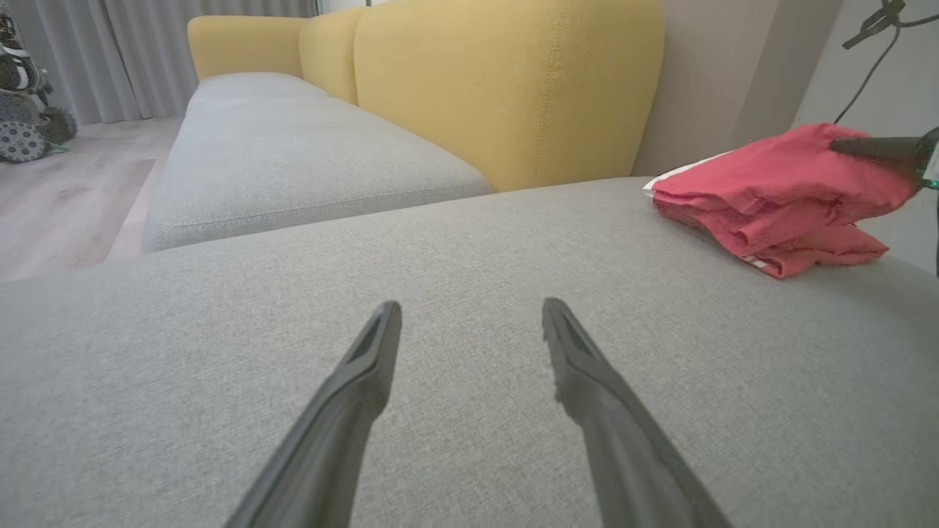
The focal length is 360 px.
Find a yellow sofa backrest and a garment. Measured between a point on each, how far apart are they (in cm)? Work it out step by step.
Yellow sofa backrest: at (507, 81), depth ≈ 64.4 cm
Garment: at (777, 198), depth ≈ 29.9 cm
Difference in the image plane ≈ 34.9 cm
Depth difference = 64.4 - 29.9 = 34.5 cm
Straight-line distance = sqrt(difference in the image plane^2 + depth difference^2) = sqrt(34.9^2 + 34.5^2) = 49.1 cm
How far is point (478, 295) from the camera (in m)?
0.264
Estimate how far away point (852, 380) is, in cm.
23.1
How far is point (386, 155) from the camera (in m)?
0.664
